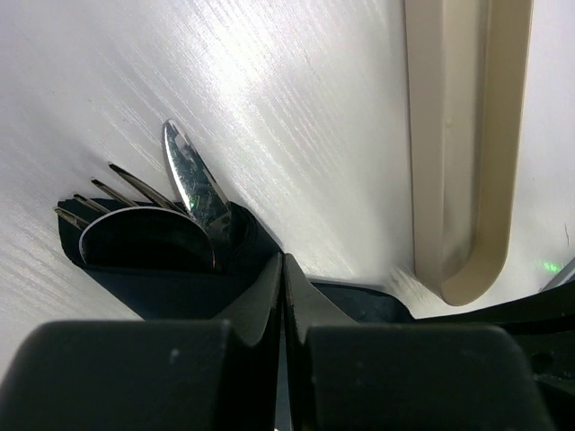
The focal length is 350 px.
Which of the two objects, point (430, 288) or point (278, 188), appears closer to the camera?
point (278, 188)

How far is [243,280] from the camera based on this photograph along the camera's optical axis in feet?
0.46

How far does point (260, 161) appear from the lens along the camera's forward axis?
13.5 centimetres

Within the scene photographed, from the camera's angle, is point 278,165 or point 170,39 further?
point 278,165

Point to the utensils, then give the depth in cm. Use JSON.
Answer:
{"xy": [190, 184], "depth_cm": 12.4}

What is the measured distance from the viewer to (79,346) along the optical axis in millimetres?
33

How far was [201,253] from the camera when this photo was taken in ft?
0.42

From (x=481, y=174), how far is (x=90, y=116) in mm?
182

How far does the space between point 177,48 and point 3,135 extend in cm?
5.7

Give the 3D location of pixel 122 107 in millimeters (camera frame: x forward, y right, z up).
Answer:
(110, -52, 35)

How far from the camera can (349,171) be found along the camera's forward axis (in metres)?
0.15

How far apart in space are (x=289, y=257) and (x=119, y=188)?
68 millimetres

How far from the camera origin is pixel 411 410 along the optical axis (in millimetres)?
29

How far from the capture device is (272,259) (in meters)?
0.14

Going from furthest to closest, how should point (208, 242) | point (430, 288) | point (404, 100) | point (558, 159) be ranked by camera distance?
1. point (558, 159)
2. point (430, 288)
3. point (404, 100)
4. point (208, 242)

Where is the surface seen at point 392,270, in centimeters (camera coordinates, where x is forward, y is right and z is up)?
(18.8, 5.5, -2.8)

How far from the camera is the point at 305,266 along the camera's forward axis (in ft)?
0.54

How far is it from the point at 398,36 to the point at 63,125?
125 millimetres
